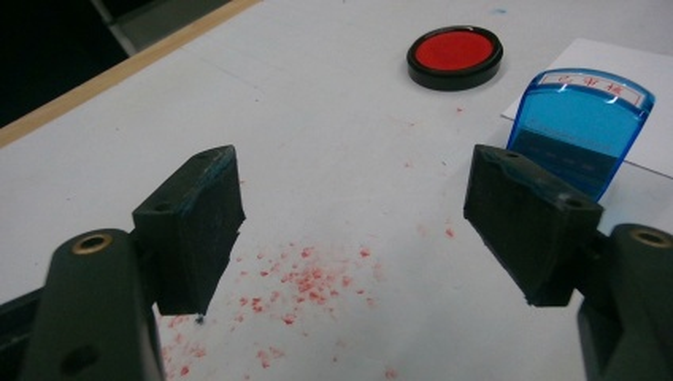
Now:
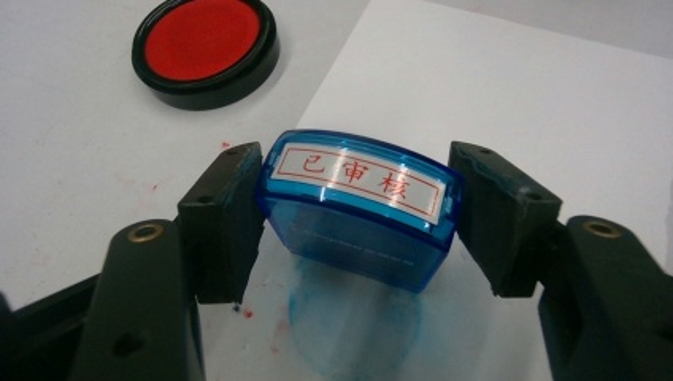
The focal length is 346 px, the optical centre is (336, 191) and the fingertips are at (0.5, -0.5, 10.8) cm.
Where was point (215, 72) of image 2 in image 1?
[460, 68]
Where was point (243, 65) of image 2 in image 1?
[480, 67]
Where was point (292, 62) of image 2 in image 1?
[509, 73]
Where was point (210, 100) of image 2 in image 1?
[452, 84]
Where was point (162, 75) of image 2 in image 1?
[426, 65]
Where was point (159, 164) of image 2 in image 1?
[415, 114]
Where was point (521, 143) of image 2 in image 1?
out of view
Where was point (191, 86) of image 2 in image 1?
[444, 73]
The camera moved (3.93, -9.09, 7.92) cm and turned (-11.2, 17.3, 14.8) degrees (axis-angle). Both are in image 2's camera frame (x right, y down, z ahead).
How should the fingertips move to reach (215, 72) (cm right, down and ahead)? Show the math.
Match in image 1: (460, 68)
Lens distortion: small
With the camera's turn undone = (460, 68) rotated by (11.2, -17.3, -14.8) degrees = (312, -23)
Parallax in x = 312 − 215 = 97 px
Pixels from centre = 312 − 336 = -24 px
Depth = (focal length × move right − pixels from centre × move ahead) / parallax = (346 × 3.93 − (-24) × 7.92) / 97 = (1359.78 − (-190.08)) / 97 = 1549.86 / 97 = 16.0 cm
Right of the camera = (x − centre x) × depth / focal length = (215 − 336) × 16.0 / 346 = -5.6 cm
Down from the camera = (y − centre y) × depth / focal length = (72 − 191) × 16.0 / 346 = -5.5 cm
Offset = (right, down, depth) − fingertips = (-5.6, -5.5, 16.0) − (0.5, -0.5, 10.8) = (-6.1, -5.0, 5.2) cm
Would closing now pinch that exact spot? no
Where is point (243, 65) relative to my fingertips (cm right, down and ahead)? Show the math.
Match in image 1: (480, 67)
Lens distortion: small
With the camera's turn undone = (480, 67) rotated by (11.2, -17.3, -14.8) degrees = (332, -26)
Parallax in y = -26 − 65 = -91 px
Pixels from centre = -26 − 191 = -217 px
Depth = (focal length × move down − pixels from centre × move ahead) / parallax = (346 × (-9.09) − (-217) × 7.92) / (-91) = (-3145.14 − (-1718.64)) / (-91) = -1426.5 / (-91) = 15.7 cm
Right of the camera = (x − centre x) × depth / focal length = (243 − 336) × 15.7 / 346 = -4.2 cm
Down from the camera = (y − centre y) × depth / focal length = (65 − 191) × 15.7 / 346 = -5.7 cm
Offset = (right, down, depth) − fingertips = (-4.2, -5.7, 15.7) − (0.5, -0.5, 10.8) = (-4.7, -5.2, 4.9) cm
Would closing now pinch that exact spot? no
